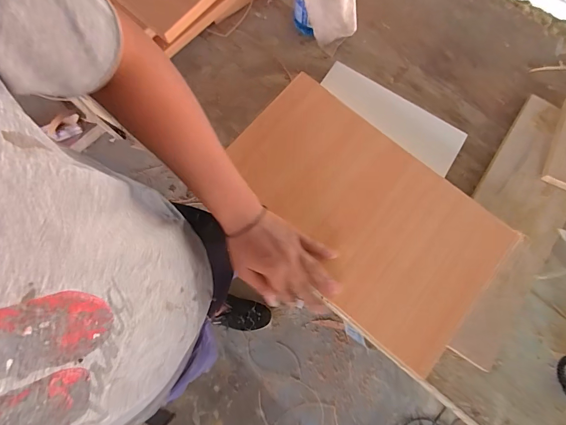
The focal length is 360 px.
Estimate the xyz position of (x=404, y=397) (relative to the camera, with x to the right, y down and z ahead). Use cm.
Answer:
(42.2, 63.9, 120.2)

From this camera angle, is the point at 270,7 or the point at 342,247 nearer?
the point at 342,247

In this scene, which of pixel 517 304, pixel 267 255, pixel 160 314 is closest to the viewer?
pixel 160 314

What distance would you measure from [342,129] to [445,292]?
0.271 m

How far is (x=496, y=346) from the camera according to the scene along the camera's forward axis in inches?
18.77

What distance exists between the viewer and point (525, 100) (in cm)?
56.3

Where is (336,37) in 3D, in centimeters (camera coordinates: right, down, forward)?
(9.1, -29.5, 59.5)

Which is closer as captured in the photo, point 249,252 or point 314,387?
point 249,252

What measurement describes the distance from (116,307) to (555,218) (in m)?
0.586

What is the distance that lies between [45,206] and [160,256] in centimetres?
14.8

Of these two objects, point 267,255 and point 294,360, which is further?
point 294,360

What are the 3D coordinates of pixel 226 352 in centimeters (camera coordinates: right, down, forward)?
(-19.1, 48.3, 124.5)

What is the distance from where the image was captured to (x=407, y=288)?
0.469 metres

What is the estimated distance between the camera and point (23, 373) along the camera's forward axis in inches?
8.51

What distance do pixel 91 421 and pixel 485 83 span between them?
682mm

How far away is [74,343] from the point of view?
9.71 inches

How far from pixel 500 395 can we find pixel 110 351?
1.617 ft

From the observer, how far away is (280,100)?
1.785 feet

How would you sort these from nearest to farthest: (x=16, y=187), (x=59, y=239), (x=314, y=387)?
(x=16, y=187), (x=59, y=239), (x=314, y=387)

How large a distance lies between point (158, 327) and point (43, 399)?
0.111m

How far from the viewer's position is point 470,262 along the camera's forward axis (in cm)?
47.3

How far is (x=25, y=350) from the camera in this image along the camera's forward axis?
0.703 ft

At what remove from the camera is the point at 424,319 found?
1.492 ft
